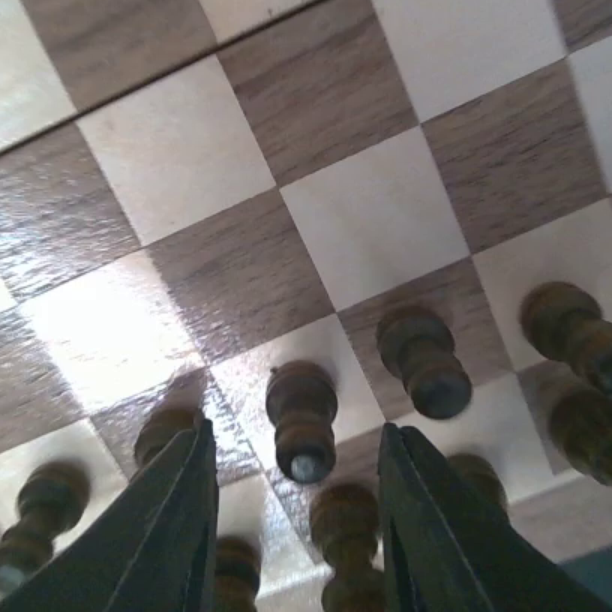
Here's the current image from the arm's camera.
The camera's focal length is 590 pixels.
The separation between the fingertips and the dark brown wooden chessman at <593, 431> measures 68 mm.
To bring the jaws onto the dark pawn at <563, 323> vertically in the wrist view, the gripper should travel 9 mm up.
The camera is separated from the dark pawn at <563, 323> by 114 mm.
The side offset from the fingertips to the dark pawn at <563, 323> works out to 52 mm right.
